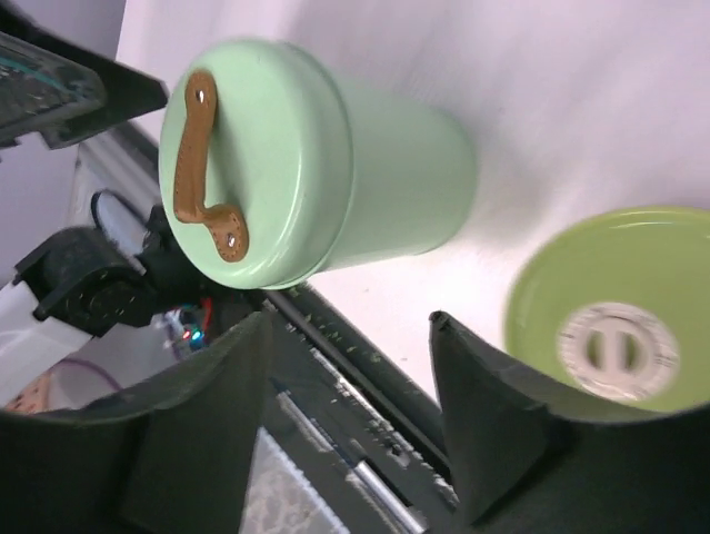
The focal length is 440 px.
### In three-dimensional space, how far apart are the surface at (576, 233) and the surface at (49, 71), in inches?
around 8.8 inches

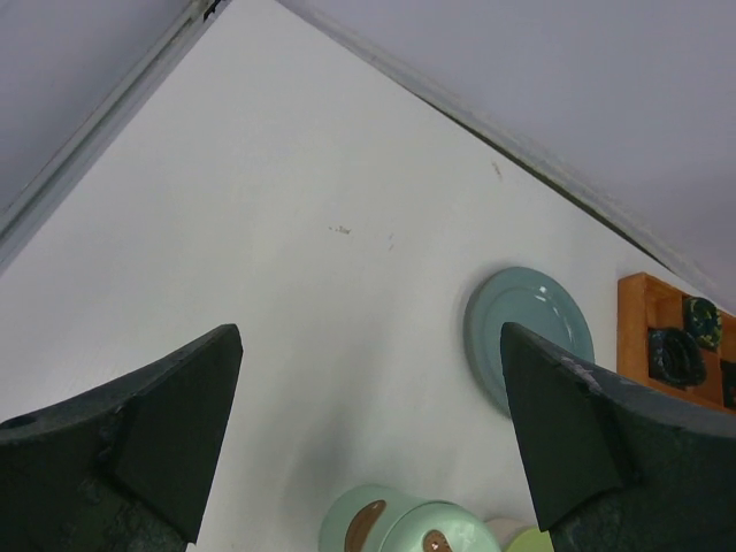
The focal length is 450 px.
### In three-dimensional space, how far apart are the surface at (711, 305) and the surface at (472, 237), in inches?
around 17.3 inches

